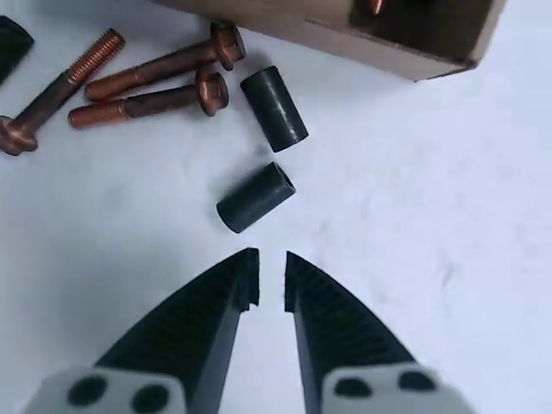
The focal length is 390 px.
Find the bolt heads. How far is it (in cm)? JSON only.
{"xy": [210, 93], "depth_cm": 16.7}
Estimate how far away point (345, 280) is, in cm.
19.8
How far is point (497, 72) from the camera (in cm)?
17.4
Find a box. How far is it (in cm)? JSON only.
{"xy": [297, 19], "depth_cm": 13.1}
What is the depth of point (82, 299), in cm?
20.9
